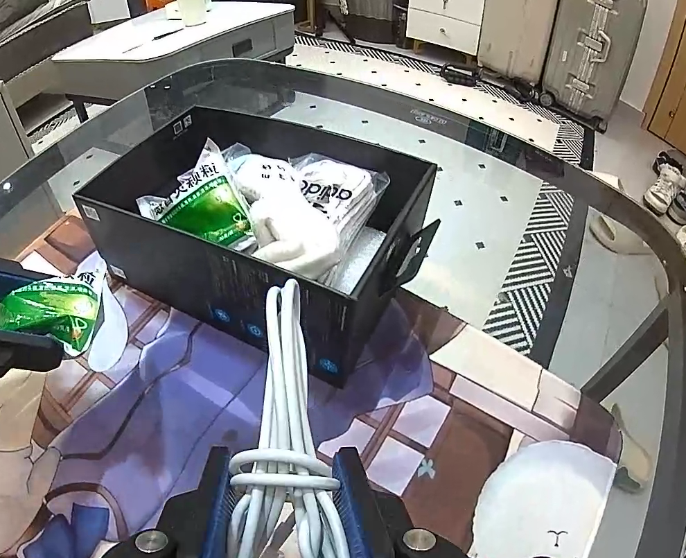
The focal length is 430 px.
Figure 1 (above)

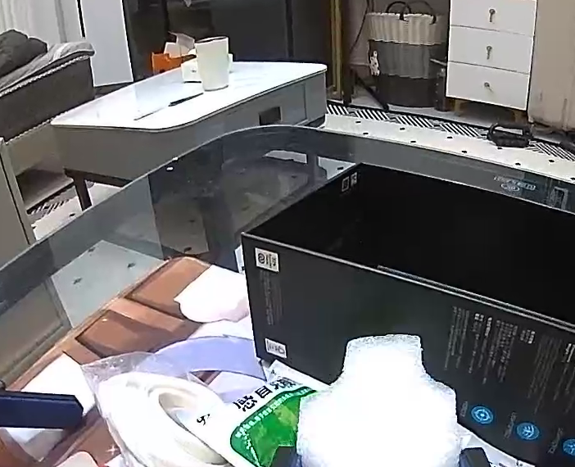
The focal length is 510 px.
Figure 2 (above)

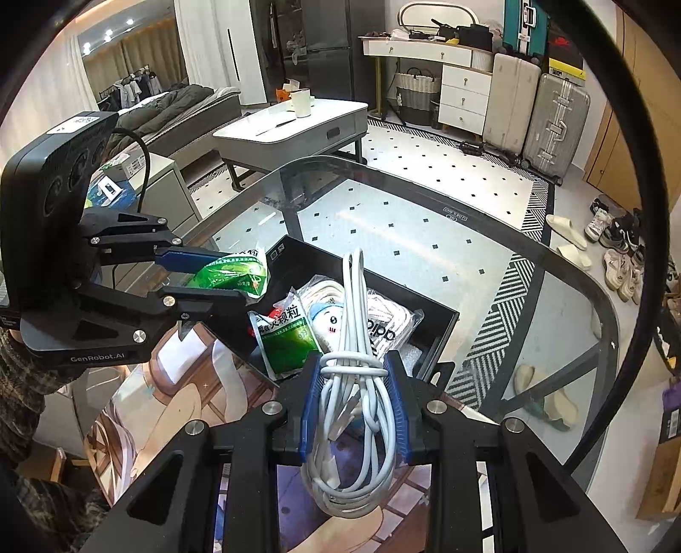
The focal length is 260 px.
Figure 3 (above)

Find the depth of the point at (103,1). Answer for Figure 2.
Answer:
289.6 centimeters.
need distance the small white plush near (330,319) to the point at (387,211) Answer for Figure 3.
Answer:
92.9 centimeters.
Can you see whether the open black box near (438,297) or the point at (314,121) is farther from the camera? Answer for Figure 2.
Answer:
The point at (314,121).
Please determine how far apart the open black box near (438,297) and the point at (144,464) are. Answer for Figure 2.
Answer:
12.6 centimeters.
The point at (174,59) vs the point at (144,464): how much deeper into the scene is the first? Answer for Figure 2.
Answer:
237.4 centimeters.
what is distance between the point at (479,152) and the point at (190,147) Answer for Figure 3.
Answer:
190.0 centimeters.
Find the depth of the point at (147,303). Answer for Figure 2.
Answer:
32.3 centimeters.
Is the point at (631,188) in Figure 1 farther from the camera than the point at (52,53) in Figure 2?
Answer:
No.
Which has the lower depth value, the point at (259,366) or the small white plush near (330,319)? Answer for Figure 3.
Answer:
The small white plush near (330,319).
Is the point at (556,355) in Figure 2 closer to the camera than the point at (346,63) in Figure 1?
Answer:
Yes.
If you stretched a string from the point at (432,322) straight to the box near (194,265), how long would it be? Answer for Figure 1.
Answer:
13.9 centimeters.
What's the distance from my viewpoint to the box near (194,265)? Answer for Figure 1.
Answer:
19.9 centimeters.
